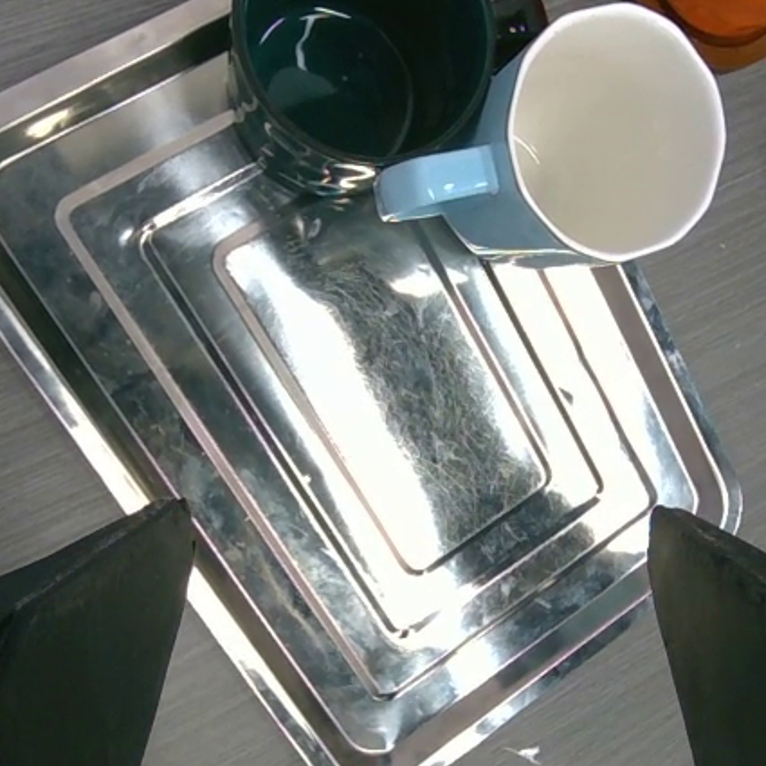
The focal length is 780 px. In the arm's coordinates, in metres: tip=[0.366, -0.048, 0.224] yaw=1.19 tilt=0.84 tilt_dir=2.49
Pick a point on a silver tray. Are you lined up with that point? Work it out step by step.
Silver tray: pixel (411, 417)
Spot straight below the gripper: (290, 430)
Error right in the image: about 0.056 m
Error up in the image: about 0.004 m
Image right, in the arm's axes = (cos(yaw), sin(yaw)) = (cos(1.19), sin(1.19)) = (0.372, 0.928)
Image up, in the arm's axes = (-sin(yaw), cos(yaw)) = (-0.928, 0.372)
Move = error right * image right + error up * image up = 0.056 * (0.372, 0.928) + 0.004 * (-0.928, 0.372) = (0.017, 0.053) m
Target = tip + move = (0.366, -0.048) + (0.017, 0.053) = (0.383, 0.005) m
Distance to move = sqrt(0.017^2 + 0.053^2) = 0.056 m
Lined up (within 0.02 m)? 0.056 >= 0.02, so no
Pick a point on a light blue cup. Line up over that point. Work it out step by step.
Light blue cup: pixel (575, 184)
Spot straight below the gripper: (290, 430)
Error right in the image: about 0.103 m
Error up in the image: about 0.098 m
Image right, in the arm's axes = (cos(yaw), sin(yaw)) = (cos(1.19), sin(1.19)) = (0.372, 0.928)
Image up, in the arm's axes = (-sin(yaw), cos(yaw)) = (-0.928, 0.372)
Move = error right * image right + error up * image up = 0.103 * (0.372, 0.928) + 0.098 * (-0.928, 0.372) = (-0.053, 0.132) m
Target = tip + move = (0.366, -0.048) + (-0.053, 0.132) = (0.313, 0.084) m
Distance to move = sqrt((-0.053)^2 + 0.132^2) = 0.142 m
Lined up already (within 0.02 m)? 0.142 >= 0.02, so no
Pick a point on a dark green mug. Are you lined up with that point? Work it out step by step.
Dark green mug: pixel (364, 62)
Spot straight below the gripper: (290, 430)
Error right in the image: about 0.032 m
Error up in the image: about 0.158 m
Image right, in the arm's axes = (cos(yaw), sin(yaw)) = (cos(1.19), sin(1.19)) = (0.372, 0.928)
Image up, in the arm's axes = (-sin(yaw), cos(yaw)) = (-0.928, 0.372)
Move = error right * image right + error up * image up = 0.032 * (0.372, 0.928) + 0.158 * (-0.928, 0.372) = (-0.135, 0.088) m
Target = tip + move = (0.366, -0.048) + (-0.135, 0.088) = (0.231, 0.040) m
Distance to move = sqrt((-0.135)^2 + 0.088^2) = 0.161 m
Lined up (within 0.02 m)? 0.161 >= 0.02, so no
